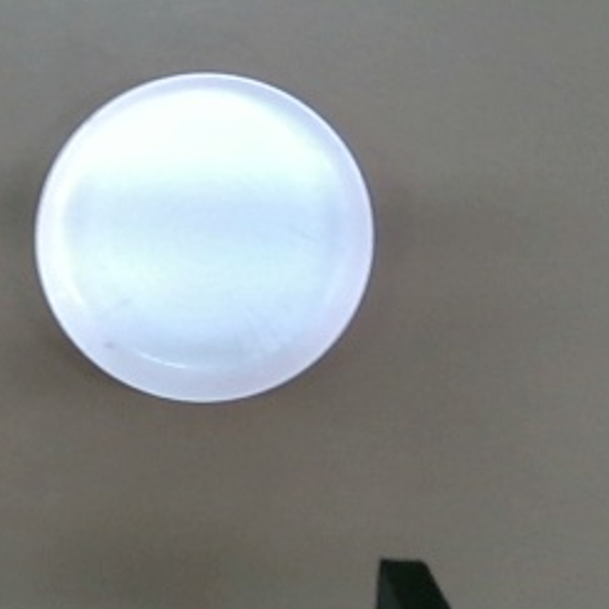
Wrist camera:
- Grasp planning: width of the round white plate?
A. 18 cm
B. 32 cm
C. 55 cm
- A. 18 cm
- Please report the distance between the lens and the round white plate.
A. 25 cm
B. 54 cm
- B. 54 cm
